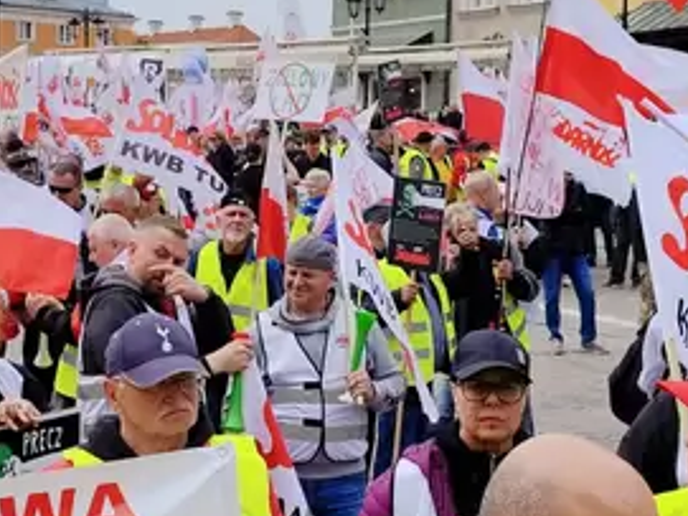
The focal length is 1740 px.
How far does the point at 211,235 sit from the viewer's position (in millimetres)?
10962

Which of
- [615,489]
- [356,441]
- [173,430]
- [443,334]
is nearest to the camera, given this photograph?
[615,489]

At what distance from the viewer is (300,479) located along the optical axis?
696 cm

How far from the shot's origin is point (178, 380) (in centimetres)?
460

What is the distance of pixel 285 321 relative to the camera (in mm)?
7173

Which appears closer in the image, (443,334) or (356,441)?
(356,441)

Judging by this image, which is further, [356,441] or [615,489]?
[356,441]

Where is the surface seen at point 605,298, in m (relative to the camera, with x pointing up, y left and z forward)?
(-0.46, -3.02, 20.28)

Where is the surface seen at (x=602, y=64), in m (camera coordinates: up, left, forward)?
(0.86, -1.15, 7.76)

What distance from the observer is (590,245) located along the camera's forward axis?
52.5 feet

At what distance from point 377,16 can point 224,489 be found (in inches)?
1857

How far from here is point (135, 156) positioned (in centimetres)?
1246

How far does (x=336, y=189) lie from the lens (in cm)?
809

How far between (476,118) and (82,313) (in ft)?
29.8

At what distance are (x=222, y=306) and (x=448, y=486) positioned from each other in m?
3.47

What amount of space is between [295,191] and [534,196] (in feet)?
17.2

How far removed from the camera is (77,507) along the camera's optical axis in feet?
14.4

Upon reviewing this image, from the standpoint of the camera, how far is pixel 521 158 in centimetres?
929

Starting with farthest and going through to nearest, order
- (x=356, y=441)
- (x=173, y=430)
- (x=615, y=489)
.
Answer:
1. (x=356, y=441)
2. (x=173, y=430)
3. (x=615, y=489)

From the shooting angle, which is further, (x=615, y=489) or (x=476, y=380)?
(x=476, y=380)

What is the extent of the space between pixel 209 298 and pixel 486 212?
4737 millimetres

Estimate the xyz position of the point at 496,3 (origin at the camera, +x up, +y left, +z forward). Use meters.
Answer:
(6.68, -4.01, 45.61)

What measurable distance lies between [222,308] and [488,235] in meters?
3.58
